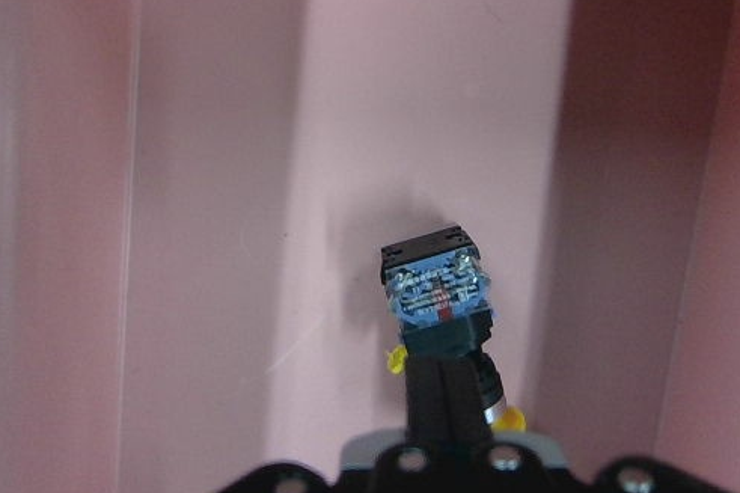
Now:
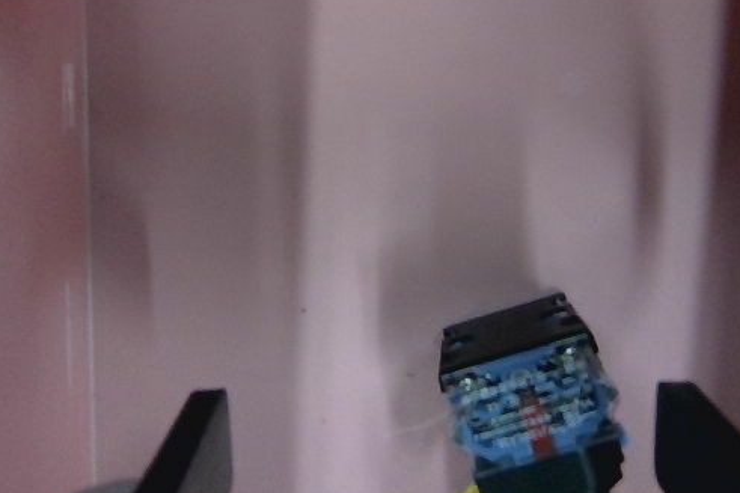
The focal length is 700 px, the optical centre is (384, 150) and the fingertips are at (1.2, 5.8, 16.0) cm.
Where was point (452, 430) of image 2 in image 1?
[390, 305]
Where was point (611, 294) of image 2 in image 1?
[488, 227]
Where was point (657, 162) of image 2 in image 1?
[521, 144]
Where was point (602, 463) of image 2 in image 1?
[479, 325]
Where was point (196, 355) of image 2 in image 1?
[205, 261]
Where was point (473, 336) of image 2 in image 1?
[402, 250]
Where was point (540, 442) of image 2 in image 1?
[443, 311]
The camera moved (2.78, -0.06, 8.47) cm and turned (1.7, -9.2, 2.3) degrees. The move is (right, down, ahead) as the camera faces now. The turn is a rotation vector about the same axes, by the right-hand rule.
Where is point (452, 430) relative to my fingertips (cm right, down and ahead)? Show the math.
In image 1: (390, 305)
Lens distortion: small
With the camera's turn undone = (390, 305) rotated by (-1.7, 9.2, -2.3) degrees = (511, 327)
Parallax in y = 327 - 430 = -103 px
Pixels from centre = 327 - 150 = 177 px
Depth = (focal length * move down - pixels from centre * move ahead) / parallax = (700 * (-0.06) - 177 * 8.47) / (-103) = (-42 - 1499.19) / (-103) = -1541.19 / (-103) = 15.0 cm
Right of the camera = (x - centre x) * depth / focal length = (452 - 384) * 15.0 / 700 = 1.5 cm
Down from the camera = (y - centre y) * depth / focal length = (430 - 150) * 15.0 / 700 = 6.0 cm
Offset = (right, down, depth) - fingertips = (1.5, 6.0, 15.0) - (1.2, 5.8, 16.0) = (0.3, 0.2, -1.0) cm
Between the fingers? yes
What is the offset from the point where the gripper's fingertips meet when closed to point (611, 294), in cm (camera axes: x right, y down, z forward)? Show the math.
In image 1: (488, 227)
Lens distortion: small
With the camera's turn undone = (488, 227) rotated by (-1.7, 9.2, -2.3) degrees = (611, 245)
Parallax in y = 245 - 294 = -49 px
Pixels from centre = 245 - 150 = 95 px
Depth = (focal length * move down - pixels from centre * move ahead) / parallax = (700 * (-0.06) - 95 * 8.47) / (-49) = (-42 - 804.65) / (-49) = -846.65 / (-49) = 17.3 cm
Right of the camera = (x - centre x) * depth / focal length = (611 - 384) * 17.3 / 700 = 5.6 cm
Down from the camera = (y - centre y) * depth / focal length = (294 - 150) * 17.3 / 700 = 3.6 cm
Offset = (right, down, depth) - fingertips = (5.6, 3.6, 17.3) - (1.2, 5.8, 16.0) = (4.4, -2.2, 1.3) cm
Between the fingers? no
